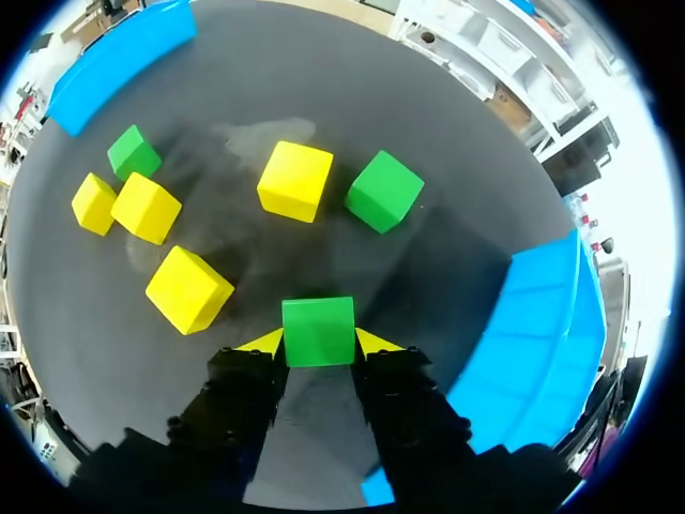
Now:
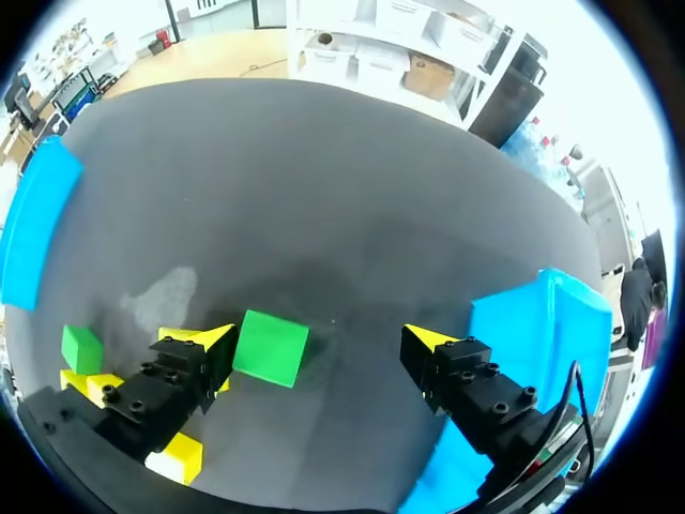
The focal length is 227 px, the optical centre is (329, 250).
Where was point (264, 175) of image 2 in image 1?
[392, 96]
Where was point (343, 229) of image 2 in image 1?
[441, 154]
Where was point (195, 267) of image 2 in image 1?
[314, 121]
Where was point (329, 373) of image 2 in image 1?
[406, 245]
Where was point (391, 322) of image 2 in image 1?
[459, 231]
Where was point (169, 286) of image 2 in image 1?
[283, 127]
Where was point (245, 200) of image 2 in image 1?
[374, 103]
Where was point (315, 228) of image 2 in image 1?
[422, 143]
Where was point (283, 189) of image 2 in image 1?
[404, 110]
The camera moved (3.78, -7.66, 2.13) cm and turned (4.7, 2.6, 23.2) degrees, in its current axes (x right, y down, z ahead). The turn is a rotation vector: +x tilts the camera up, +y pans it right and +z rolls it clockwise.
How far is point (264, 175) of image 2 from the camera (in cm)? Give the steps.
In image 1: (392, 96)
Lens distortion: too large to triangulate
Depth ≈ 14.9 cm
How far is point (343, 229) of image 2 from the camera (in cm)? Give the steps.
In image 1: (441, 154)
Lens distortion: too large to triangulate
Depth ≈ 13.9 cm
